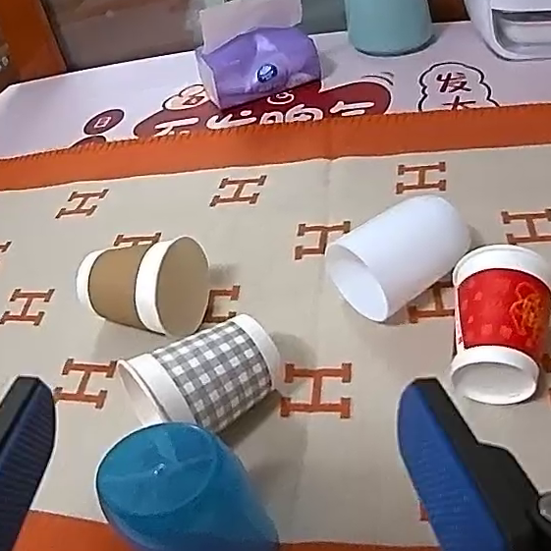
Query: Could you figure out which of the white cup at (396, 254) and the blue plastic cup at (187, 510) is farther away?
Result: The white cup, it's more distant.
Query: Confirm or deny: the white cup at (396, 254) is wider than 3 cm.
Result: Yes
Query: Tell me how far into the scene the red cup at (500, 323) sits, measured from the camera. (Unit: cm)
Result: Close to 31.5 cm.
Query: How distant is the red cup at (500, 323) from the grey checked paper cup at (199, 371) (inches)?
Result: I get 6.9 in.
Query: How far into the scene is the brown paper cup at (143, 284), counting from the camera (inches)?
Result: Estimated at 16.3 in.
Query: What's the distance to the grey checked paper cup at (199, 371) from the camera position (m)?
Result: 0.341 m or so.
